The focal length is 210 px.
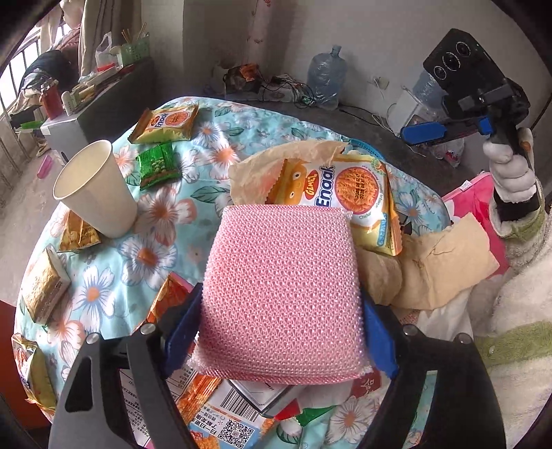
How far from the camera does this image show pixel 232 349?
0.085m

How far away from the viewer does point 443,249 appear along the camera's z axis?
0.136 meters

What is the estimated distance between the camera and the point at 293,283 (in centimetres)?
9.8

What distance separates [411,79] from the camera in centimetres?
106.5

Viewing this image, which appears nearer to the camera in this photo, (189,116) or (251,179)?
(251,179)

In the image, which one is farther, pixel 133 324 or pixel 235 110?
pixel 235 110

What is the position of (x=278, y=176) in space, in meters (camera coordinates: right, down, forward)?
(0.002, -0.047, 0.173)

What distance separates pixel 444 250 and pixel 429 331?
6.7 cm

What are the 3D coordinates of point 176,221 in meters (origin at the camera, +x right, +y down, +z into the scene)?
(-0.103, -0.012, 0.202)

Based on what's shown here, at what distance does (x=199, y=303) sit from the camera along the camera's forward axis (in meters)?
0.093

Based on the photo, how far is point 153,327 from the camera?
0.224 ft

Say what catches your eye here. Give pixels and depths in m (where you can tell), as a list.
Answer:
- pink bag (473, 200)
- yellow Enaak noodle packet (345, 193): 0.147 m
- pink mesh sponge (283, 294)
- flowered cloth (242, 128): 0.282 m
- white paper cup (97, 190): 0.126 m
- green packet (159, 166): 0.215 m

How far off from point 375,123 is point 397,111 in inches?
9.10

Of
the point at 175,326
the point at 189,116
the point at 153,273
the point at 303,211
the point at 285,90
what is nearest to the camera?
the point at 175,326

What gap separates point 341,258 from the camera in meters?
0.106

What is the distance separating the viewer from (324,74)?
1094mm

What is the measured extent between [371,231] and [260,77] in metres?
1.318

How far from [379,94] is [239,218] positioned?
5.944 feet
